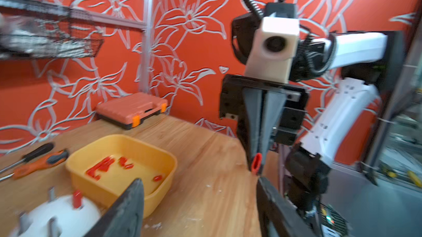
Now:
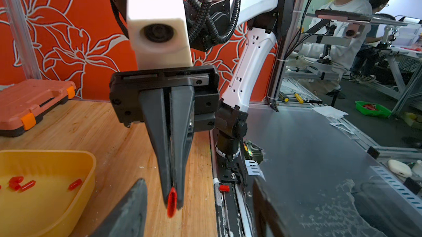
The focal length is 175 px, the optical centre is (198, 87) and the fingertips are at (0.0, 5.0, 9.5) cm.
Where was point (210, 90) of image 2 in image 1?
[298, 107]
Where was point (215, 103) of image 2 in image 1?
[299, 126]
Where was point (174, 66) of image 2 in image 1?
[271, 80]
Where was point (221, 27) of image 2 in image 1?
[316, 63]
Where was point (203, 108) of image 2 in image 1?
[287, 121]
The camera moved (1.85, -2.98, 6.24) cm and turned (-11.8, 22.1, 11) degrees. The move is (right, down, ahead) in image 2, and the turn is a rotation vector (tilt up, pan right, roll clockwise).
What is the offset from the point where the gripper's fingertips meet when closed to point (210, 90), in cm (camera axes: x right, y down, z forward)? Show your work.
In image 1: (298, 107)
Lens distortion: small, but non-square pixels can throw off triangulation
Estimated depth: about 17.3 cm
Right of the camera = (x - centre x) * depth / focal length = (210 - 198) * 17.3 / 175 = 1.2 cm
Down from the camera = (y - centre y) * depth / focal length = (90 - 87) * 17.3 / 175 = 0.3 cm
Offset = (right, down, depth) - fingertips = (1.2, 0.3, 17.3) - (0.0, 5.0, 9.5) = (1.2, -4.7, 7.8) cm
Between the fingers? no
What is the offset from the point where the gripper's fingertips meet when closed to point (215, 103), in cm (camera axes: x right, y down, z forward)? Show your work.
In image 1: (299, 126)
Lens distortion: small, but non-square pixels can throw off triangulation
Estimated depth: about 17.6 cm
Right of the camera = (x - centre x) * depth / focal length = (215 - 198) * 17.6 / 175 = 1.7 cm
Down from the camera = (y - centre y) * depth / focal length = (103 - 87) * 17.6 / 175 = 1.6 cm
Offset = (right, down, depth) - fingertips = (1.7, 1.6, 17.6) - (0.0, 5.0, 9.5) = (1.7, -3.4, 8.1) cm
Between the fingers? no
